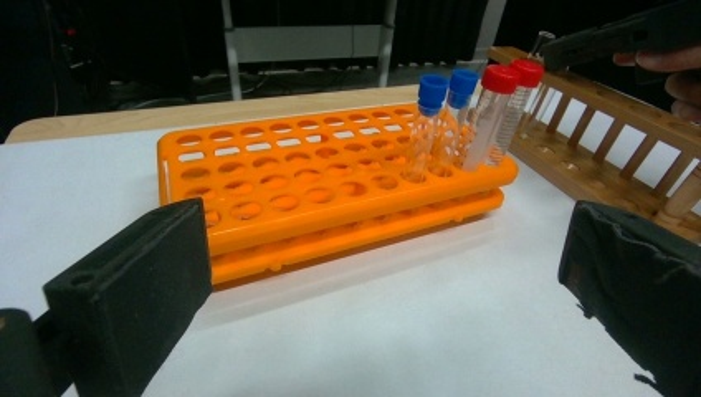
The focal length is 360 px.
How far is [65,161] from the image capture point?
1.007 feet

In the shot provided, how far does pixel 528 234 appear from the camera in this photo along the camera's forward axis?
28.1 centimetres

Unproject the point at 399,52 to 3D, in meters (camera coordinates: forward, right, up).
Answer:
(2.352, 0.319, 0.967)

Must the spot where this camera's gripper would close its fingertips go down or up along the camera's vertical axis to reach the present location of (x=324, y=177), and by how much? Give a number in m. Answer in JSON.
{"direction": "up", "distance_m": 0.022}

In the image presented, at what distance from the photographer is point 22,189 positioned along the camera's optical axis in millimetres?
275

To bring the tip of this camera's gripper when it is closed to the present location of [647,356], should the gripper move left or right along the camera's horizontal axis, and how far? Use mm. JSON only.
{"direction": "right", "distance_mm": 46}

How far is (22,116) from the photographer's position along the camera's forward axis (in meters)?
1.124

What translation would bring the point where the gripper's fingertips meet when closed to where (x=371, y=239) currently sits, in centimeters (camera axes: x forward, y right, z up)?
(12.6, 0.4, -1.9)

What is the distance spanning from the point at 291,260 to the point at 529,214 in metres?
0.205

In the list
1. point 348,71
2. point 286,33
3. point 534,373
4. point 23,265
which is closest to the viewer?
point 534,373

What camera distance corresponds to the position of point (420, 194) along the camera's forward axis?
0.236 m

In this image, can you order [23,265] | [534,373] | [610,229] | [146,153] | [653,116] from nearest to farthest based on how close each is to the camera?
[610,229]
[534,373]
[23,265]
[653,116]
[146,153]

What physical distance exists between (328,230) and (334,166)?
0.160 feet

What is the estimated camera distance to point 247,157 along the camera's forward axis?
0.808 feet

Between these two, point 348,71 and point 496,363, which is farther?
point 348,71

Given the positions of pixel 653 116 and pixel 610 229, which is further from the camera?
pixel 653 116

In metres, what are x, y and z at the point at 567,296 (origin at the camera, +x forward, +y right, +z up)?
(0.234, 0.143, -0.064)

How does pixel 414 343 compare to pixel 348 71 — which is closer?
pixel 414 343

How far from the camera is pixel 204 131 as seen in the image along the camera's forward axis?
270 millimetres

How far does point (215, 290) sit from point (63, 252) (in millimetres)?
107

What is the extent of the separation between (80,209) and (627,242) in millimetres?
320

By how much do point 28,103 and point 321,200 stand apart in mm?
1372

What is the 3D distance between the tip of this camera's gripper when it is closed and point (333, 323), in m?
0.115

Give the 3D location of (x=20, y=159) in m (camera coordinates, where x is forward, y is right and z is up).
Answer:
(0.303, -0.280, 0.034)

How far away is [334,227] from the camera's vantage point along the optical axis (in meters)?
0.229

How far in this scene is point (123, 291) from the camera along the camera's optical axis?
5.9cm

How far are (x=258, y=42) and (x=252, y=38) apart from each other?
0.032 m
